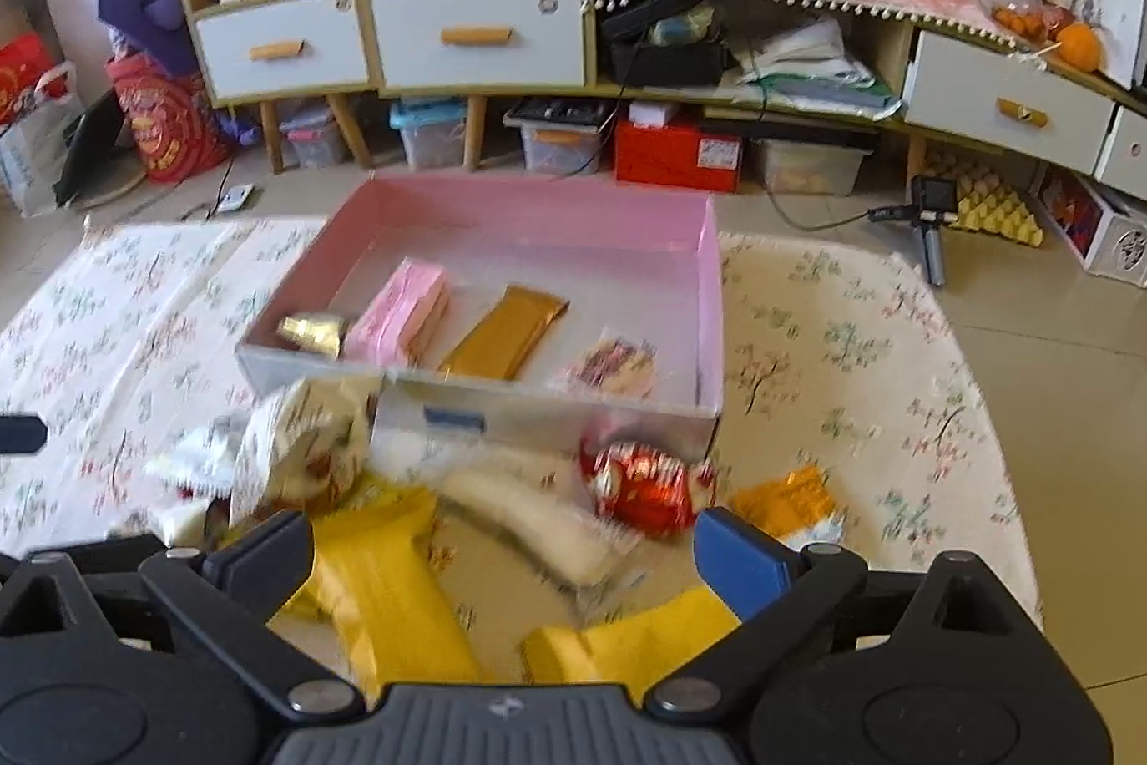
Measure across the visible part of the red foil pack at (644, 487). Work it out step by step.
True span ≈ 3.6 cm
Edges: (633, 527), (655, 449)
Span in pixels = sqrt((655 - 633)^2 + (527 - 449)^2) = 81 px
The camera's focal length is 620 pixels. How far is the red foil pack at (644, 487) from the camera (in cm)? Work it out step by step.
Distance = focal length * true span / span in pixels = 620 * 3.6 / 81 = 27.6 cm
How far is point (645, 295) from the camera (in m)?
0.393
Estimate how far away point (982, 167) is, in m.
1.006
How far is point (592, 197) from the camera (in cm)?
41.8
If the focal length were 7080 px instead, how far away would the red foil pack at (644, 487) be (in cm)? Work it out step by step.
Distance = focal length * true span / span in pixels = 7080 * 3.6 / 81 = 314.7 cm
